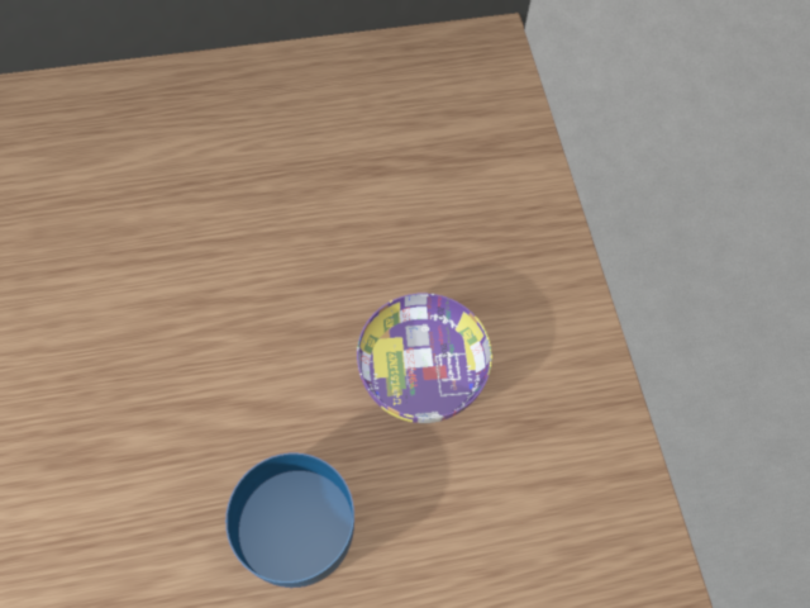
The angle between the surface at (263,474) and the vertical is 3 deg.
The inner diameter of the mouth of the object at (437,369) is 11.0 cm.
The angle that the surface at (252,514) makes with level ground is 0 deg.
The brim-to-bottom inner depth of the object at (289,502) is 4.6 cm.
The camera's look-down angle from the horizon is 64 deg.
